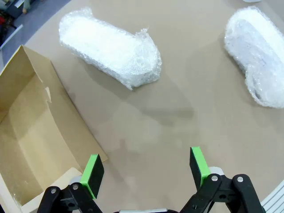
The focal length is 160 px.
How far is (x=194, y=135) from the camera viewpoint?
0.237m

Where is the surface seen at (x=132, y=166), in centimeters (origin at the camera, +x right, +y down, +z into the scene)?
(-1.7, 9.2, 24.7)

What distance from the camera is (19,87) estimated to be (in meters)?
0.282

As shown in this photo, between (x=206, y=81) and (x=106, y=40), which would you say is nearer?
(x=106, y=40)

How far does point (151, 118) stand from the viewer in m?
0.250

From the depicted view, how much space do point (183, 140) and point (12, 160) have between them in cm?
33.8

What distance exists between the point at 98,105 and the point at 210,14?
0.268m

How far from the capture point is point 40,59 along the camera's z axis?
25.2 cm

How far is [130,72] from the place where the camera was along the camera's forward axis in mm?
180

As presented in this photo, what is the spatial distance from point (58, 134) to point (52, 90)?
9.0 cm

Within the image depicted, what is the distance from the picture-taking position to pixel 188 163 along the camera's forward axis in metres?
0.233

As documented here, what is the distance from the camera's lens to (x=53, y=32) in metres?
0.305

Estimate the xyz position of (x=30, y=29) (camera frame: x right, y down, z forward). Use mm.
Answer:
(-1452, -1029, 1521)

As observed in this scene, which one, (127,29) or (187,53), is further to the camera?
(127,29)

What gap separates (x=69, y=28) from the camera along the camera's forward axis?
0.199 meters

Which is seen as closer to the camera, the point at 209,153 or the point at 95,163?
the point at 95,163

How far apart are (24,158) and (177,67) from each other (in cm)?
36.7

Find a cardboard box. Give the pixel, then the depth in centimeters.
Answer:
(26, 146), 28.3 centimeters
